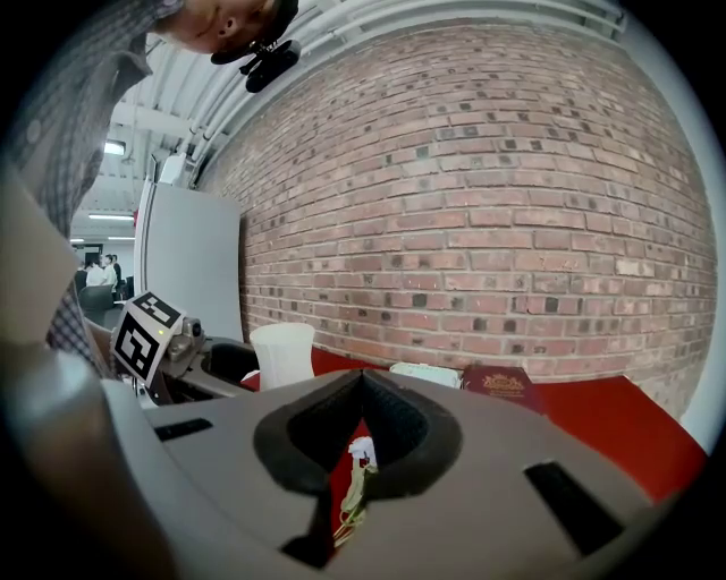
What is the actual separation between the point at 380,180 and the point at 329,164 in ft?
0.844

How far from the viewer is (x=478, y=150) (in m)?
0.360

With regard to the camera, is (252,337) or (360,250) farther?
(360,250)

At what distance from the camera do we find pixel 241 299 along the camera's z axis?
100.3 centimetres

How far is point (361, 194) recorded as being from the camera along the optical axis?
54.7cm

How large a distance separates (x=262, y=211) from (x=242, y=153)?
782 millimetres

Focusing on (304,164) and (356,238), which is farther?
(304,164)

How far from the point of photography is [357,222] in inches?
22.13

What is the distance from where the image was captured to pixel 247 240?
91.6cm

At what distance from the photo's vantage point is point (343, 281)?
60.7 cm

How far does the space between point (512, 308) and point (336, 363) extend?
22.59 inches

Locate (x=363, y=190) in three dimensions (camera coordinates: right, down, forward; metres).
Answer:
(0.006, -0.337, 0.543)

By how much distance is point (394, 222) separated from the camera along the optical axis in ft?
1.654

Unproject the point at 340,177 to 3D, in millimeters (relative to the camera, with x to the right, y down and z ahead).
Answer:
(-80, -423, 580)

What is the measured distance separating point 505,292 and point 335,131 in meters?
0.866

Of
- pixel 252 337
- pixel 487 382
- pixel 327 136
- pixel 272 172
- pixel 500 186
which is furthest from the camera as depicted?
pixel 272 172

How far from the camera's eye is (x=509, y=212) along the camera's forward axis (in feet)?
1.143
